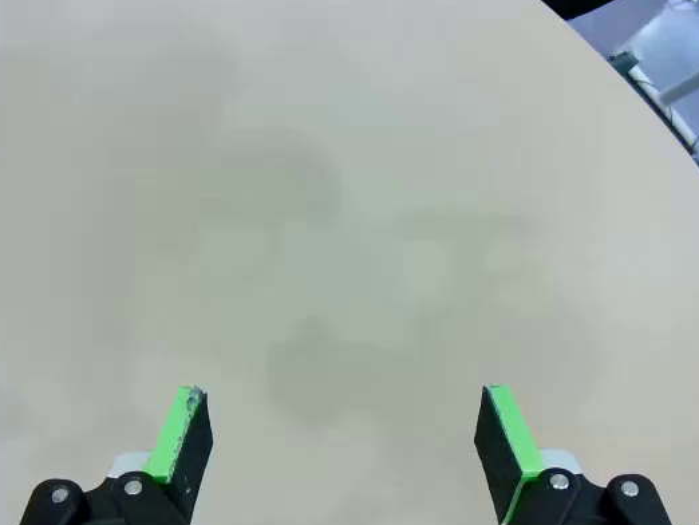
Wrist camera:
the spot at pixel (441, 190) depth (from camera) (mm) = 281
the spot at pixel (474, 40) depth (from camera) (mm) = 299
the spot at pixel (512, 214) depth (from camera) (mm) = 289
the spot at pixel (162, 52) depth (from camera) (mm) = 256
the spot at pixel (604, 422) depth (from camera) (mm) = 288
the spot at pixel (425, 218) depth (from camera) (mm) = 277
